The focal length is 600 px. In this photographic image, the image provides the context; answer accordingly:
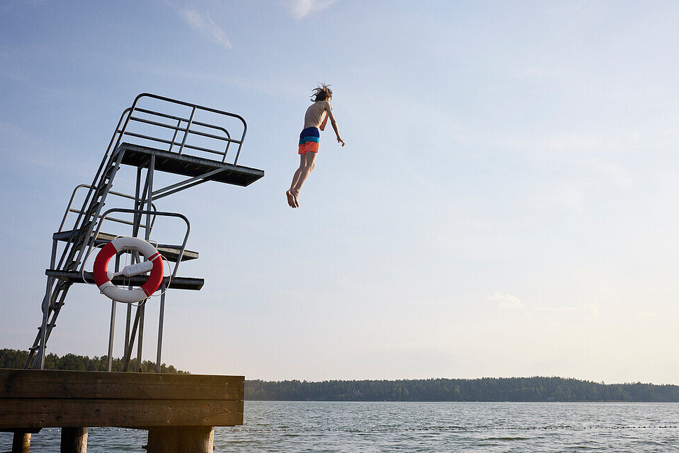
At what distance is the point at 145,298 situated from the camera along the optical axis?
910 cm

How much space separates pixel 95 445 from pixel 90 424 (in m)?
39.8

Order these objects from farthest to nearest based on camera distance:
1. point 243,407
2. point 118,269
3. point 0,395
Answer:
point 118,269 → point 243,407 → point 0,395

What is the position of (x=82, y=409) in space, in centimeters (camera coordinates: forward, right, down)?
(726, -309, 220)

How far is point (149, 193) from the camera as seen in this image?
1086 centimetres

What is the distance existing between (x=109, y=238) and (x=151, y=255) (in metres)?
3.35

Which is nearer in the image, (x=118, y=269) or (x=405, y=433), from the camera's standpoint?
(x=118, y=269)

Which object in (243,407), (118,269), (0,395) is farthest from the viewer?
(118,269)

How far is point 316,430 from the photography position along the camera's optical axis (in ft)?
229

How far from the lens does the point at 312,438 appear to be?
56.0 m

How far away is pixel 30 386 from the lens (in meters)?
7.05

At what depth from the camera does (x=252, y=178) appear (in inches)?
484

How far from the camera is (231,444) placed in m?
48.0

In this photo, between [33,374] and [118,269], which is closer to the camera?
[33,374]

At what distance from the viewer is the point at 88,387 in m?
7.30

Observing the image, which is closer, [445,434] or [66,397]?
[66,397]

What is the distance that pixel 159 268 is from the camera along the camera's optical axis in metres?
9.37

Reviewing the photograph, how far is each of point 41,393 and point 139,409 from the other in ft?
3.78

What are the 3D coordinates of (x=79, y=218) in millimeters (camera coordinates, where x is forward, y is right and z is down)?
(11707, -5050, -159)

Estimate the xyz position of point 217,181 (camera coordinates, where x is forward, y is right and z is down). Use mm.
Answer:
(12626, -2571, -953)

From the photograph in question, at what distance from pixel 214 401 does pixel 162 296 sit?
229 cm

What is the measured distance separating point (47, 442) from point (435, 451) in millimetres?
27343

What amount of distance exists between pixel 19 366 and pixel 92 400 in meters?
29.1
